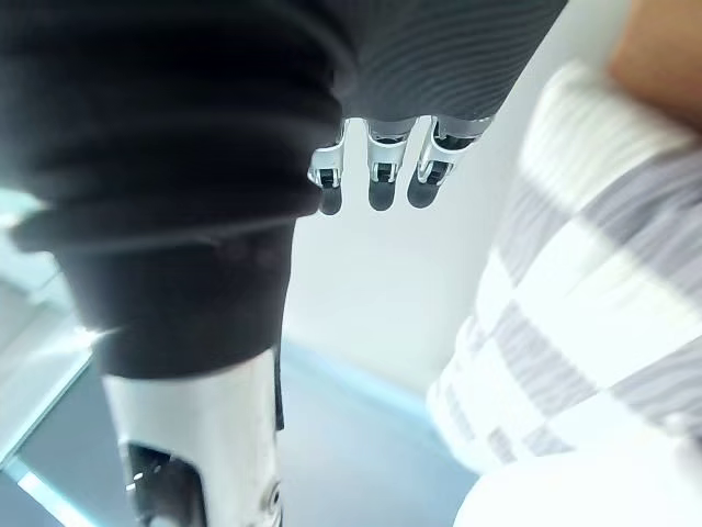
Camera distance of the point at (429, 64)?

7.5 centimeters

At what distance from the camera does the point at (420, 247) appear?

70.7 centimeters

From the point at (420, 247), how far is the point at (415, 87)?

64.3 centimeters

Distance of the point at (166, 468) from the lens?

6.1 centimeters

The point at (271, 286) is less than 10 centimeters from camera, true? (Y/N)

Y

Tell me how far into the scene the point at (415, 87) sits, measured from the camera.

8.2 centimeters

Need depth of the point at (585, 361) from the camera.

34.9 centimeters

